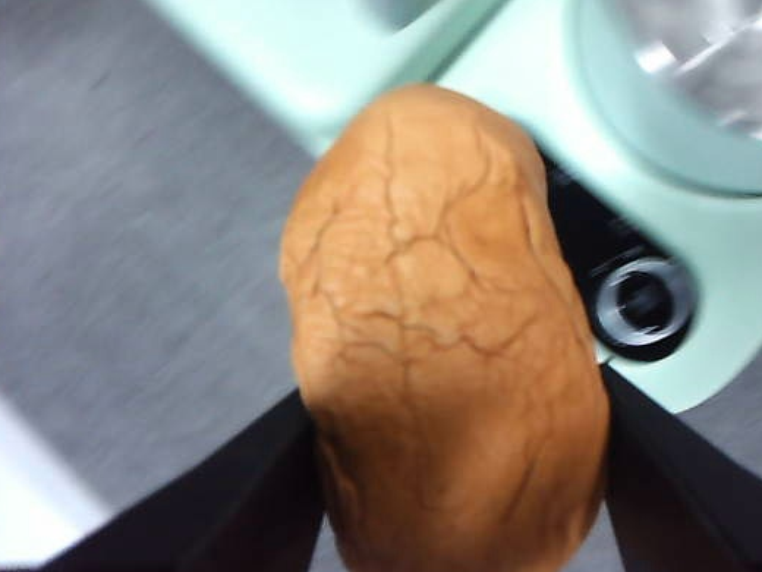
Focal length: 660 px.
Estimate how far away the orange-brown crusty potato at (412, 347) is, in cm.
10.4
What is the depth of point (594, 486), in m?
0.101
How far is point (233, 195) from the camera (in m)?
0.359
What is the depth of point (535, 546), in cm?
9.7
